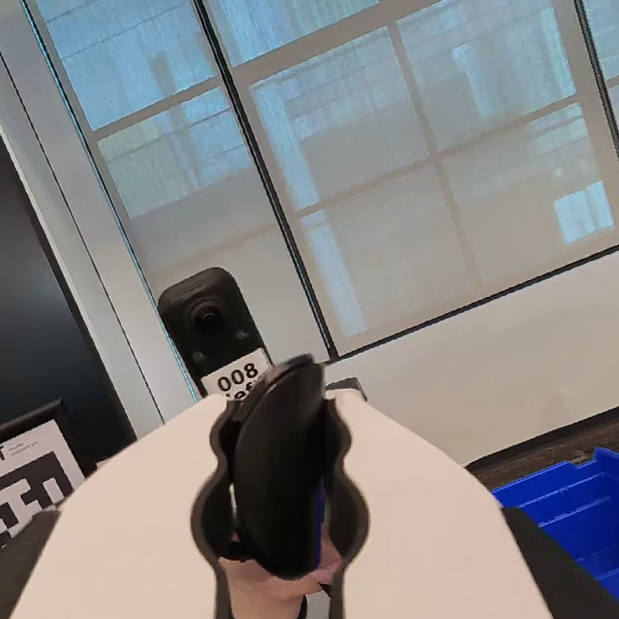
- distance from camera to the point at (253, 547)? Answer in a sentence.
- From where the picture was taken, the point at (253, 547) is about 0.12 m away.
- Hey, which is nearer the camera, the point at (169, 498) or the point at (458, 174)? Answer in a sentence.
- For the point at (169, 498) versus the point at (458, 174), closer to the camera is the point at (169, 498).
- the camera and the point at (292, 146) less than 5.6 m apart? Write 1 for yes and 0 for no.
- 1
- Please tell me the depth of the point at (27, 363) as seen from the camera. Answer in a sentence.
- In camera coordinates, the point at (27, 363) has a depth of 1.46 m.
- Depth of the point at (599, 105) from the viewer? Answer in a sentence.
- The point at (599, 105) appears at a camera distance of 3.11 m.
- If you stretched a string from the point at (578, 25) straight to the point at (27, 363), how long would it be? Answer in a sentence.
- A string stretched from the point at (578, 25) to the point at (27, 363) would measure 2.81 m.
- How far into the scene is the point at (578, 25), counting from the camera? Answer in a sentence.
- Seen from the camera, the point at (578, 25) lies at a depth of 3.11 m.
